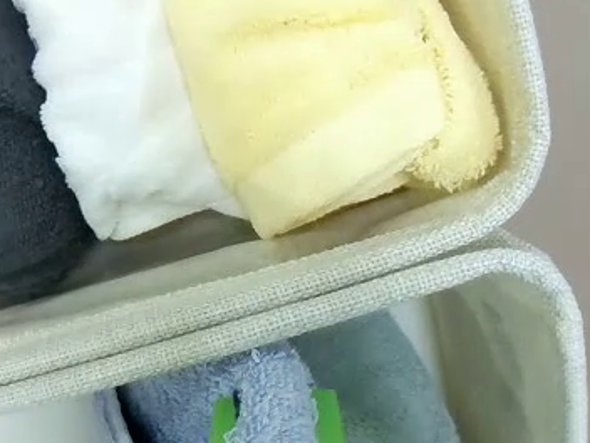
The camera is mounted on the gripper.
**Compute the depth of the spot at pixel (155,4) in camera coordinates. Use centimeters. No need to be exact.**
about 18 centimeters

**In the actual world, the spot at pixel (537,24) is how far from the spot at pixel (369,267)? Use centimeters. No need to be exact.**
about 20 centimeters

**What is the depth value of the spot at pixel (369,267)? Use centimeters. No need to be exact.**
about 15 centimeters

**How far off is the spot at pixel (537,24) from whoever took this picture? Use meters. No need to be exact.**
about 0.28 meters

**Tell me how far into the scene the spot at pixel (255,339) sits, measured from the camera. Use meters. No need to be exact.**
about 0.15 meters

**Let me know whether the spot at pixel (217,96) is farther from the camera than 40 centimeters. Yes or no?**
no

